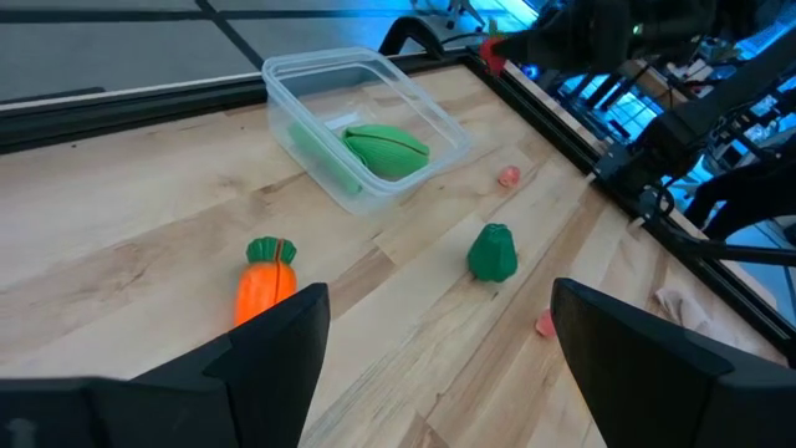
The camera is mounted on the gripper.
Relative to my fingers, the orange toy carrot is on my left.
Moving straight along its axis, the tool tip reaches the level of the orange toy carrot after 0.135 m.
